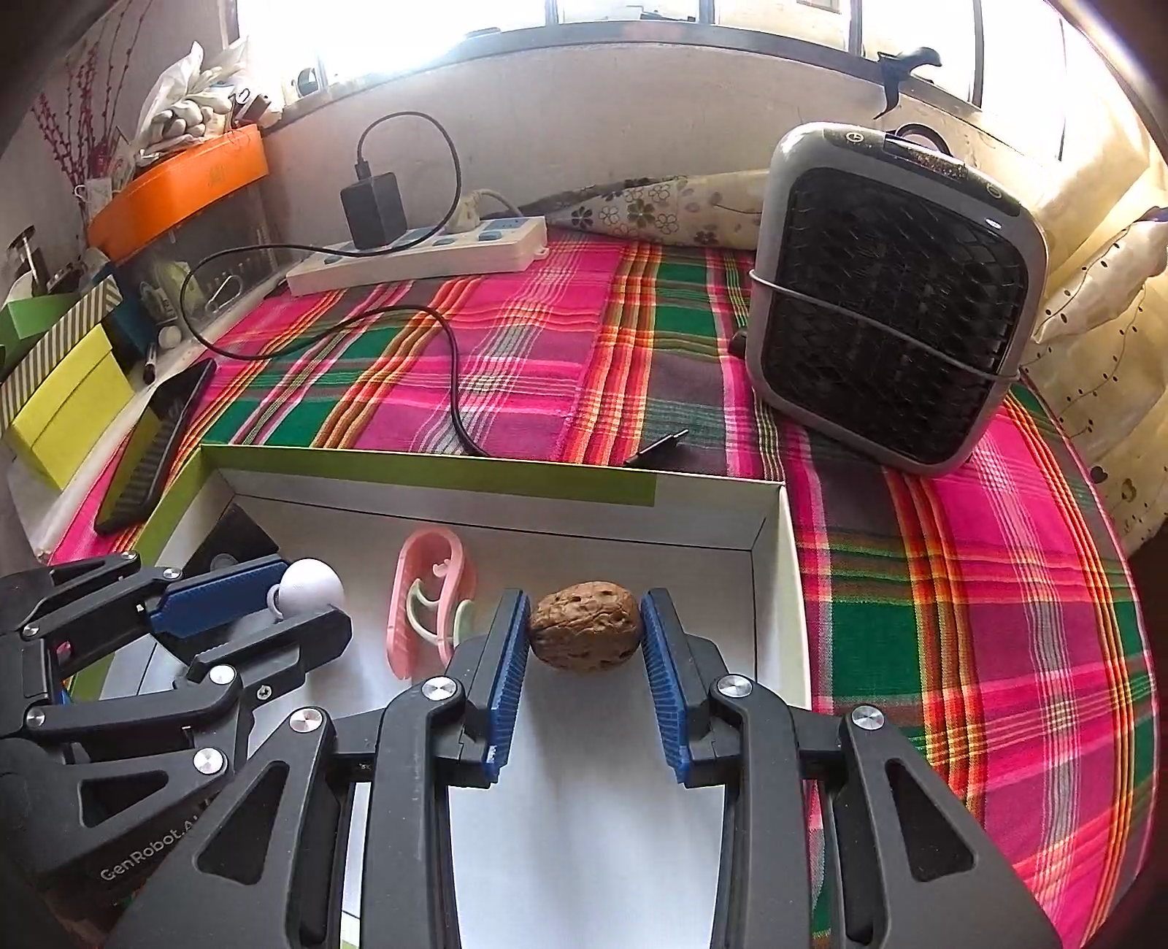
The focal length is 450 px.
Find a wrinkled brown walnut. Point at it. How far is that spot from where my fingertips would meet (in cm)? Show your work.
Where the fingertips would meet: pixel (584, 613), depth ≈ 12.9 cm
Wrinkled brown walnut: pixel (585, 634), depth ≈ 10.5 cm
Ahead = object depth - fingertip depth = 10.5 - 12.9 = -2.4 cm
Right of the fingertips ≈ 0.0 cm
Down from the fingertips ≈ -0.2 cm
Distance = √(ahead² + right² + down²) = √((-2.4)² + 0.0² + (-0.2)²) = 2.4 cm
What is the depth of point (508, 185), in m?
0.37
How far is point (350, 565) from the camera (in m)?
0.15
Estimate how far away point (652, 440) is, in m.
0.18
